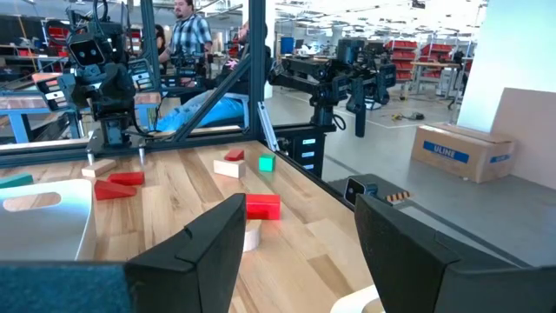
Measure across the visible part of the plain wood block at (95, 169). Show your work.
Physical span: about 6.9 cm
Opposite edges: (84, 176), (113, 160)
Span in pixels = sqrt((113 - 84)^2 + (176 - 160)^2) = 33 px
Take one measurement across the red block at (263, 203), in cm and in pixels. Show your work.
Physical span: about 3.7 cm
Opposite edges: (263, 195), (263, 218)
Span in pixels = 218 - 195 = 23 px
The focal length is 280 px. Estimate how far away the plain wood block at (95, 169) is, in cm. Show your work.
Depth = focal length * physical span / span in pixels = 280 * 6.9 / 33 = 58.5 cm
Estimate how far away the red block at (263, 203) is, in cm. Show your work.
Depth = focal length * physical span / span in pixels = 280 * 3.7 / 23 = 45.0 cm
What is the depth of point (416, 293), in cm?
7.1
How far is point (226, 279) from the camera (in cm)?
7.9
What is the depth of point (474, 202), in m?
2.147
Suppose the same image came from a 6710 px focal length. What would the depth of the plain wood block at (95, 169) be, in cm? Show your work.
Depth = focal length * physical span / span in pixels = 6710 * 6.9 / 33 = 1403.0 cm
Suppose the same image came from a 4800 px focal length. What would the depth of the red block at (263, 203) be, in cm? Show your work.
Depth = focal length * physical span / span in pixels = 4800 * 3.7 / 23 = 772.2 cm
